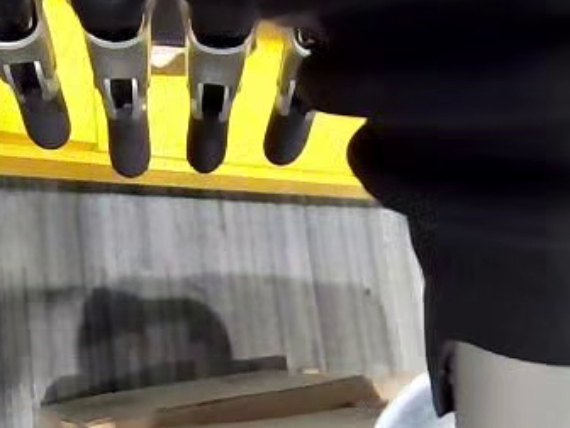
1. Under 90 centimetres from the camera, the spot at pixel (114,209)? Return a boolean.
True
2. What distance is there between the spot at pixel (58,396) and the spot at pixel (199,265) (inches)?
8.6 inches.
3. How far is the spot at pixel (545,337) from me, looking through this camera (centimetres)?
7.7 centimetres.
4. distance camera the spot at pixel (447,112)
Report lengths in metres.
0.064 metres.
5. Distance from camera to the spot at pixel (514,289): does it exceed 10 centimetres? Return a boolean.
False
